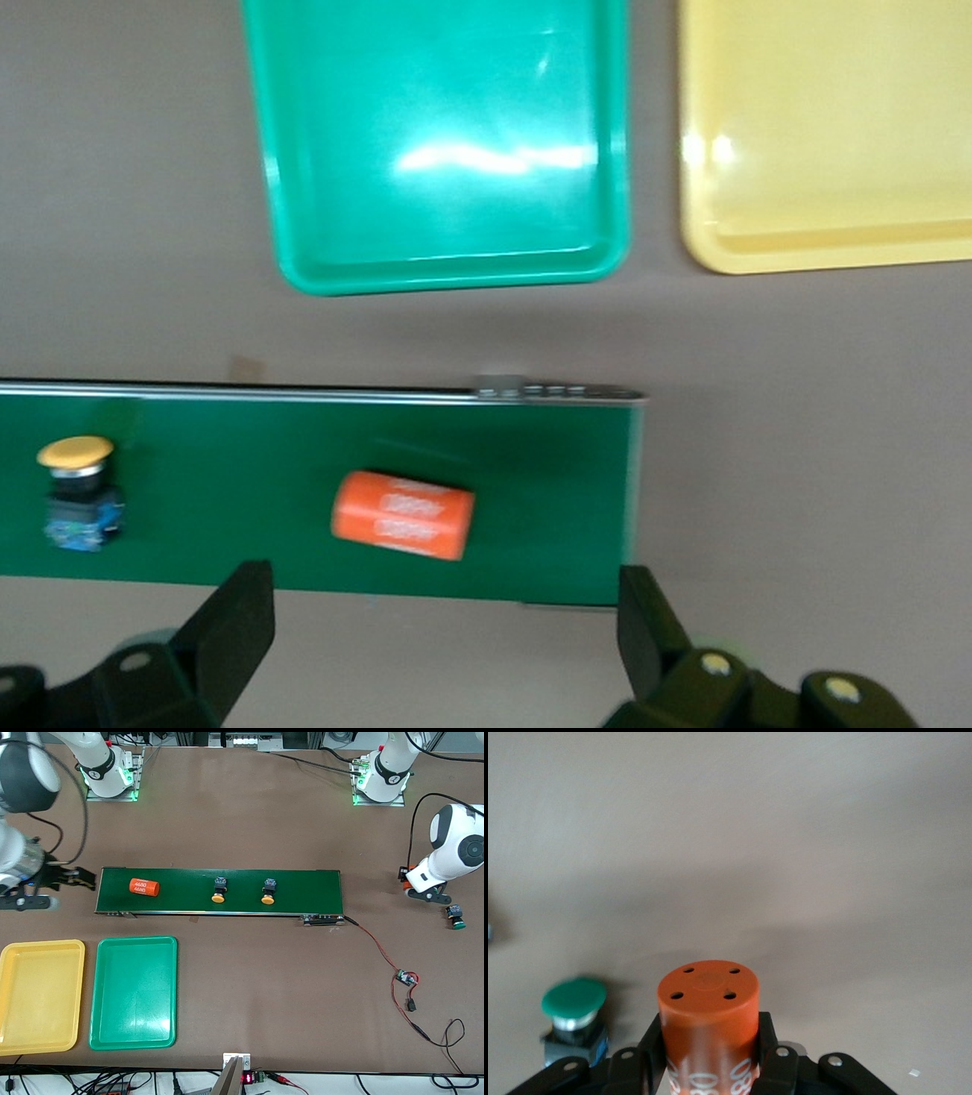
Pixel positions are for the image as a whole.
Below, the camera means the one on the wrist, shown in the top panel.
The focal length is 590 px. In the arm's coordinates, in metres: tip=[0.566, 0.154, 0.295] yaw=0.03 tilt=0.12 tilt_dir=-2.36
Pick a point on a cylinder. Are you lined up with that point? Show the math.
Cylinder: pixel (404, 515)
Spot straight below the gripper: (506, 366)
Error right in the image ≈ -0.063 m
Error up in the image ≈ -0.082 m
Image right, in the arm's axes = (cos(yaw), sin(yaw)) = (cos(0.03), sin(0.03)) = (1.000, 0.030)
Image up, in the arm's axes = (-sin(yaw), cos(yaw)) = (-0.030, 1.000)
Move = error right × image right + error up × image up = -0.063 × (1.000, 0.030) + (-0.082) × (-0.030, 1.000) = (-0.061, -0.084) m
New position = tip + move = (0.566, 0.154) + (-0.061, -0.084) = (0.505, 0.070) m
Distance to move = √((-0.061)² + (-0.084)²) = 0.104 m
Lined up (within 0.02 m)? 0.104 ≥ 0.02, so no
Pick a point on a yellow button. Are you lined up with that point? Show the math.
Yellow button: pixel (79, 489)
Spot straight below the gripper: (506, 366)
Error right in the image ≈ -0.295 m
Error up in the image ≈ -0.070 m
Image right, in the arm's axes = (cos(yaw), sin(yaw)) = (cos(0.03), sin(0.03)) = (1.000, 0.030)
Image up, in the arm's axes = (-sin(yaw), cos(yaw)) = (-0.030, 1.000)
Move = error right × image right + error up × image up = -0.295 × (1.000, 0.030) + (-0.070) × (-0.030, 1.000) = (-0.293, -0.079) m
New position = tip + move = (0.566, 0.154) + (-0.293, -0.079) = (0.273, 0.075) m
Distance to move = √((-0.293)² + (-0.079)²) = 0.303 m
Lined up (within 0.02 m)? 0.303 ≥ 0.02, so no
